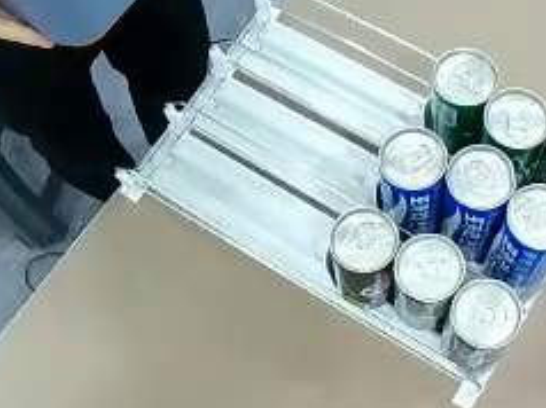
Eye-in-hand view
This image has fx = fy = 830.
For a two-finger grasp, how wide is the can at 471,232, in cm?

About 4.2cm.

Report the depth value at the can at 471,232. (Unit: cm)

About 61.3cm.

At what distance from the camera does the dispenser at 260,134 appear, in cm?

About 78.0cm.

